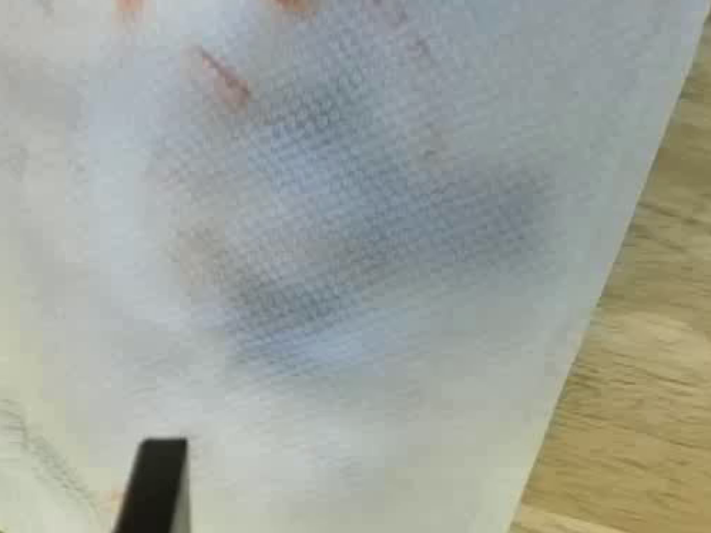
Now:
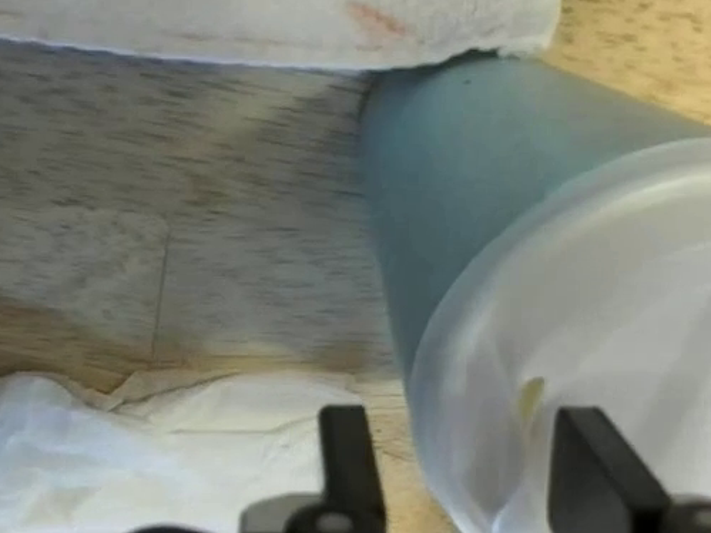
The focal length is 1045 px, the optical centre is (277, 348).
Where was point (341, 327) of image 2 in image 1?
out of view
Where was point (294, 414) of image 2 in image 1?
out of view
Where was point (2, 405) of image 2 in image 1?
out of view
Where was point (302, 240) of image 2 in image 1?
out of view
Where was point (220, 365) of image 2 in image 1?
out of view
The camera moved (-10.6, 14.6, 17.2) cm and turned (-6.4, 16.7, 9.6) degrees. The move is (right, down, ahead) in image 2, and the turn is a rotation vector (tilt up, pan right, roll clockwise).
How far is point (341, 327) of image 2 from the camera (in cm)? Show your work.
In image 1: out of view, so can't triangulate
Estimated depth ≈ 33.1 cm
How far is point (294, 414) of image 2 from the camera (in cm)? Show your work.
In image 1: out of view, so can't triangulate
Estimated depth ≈ 34.2 cm
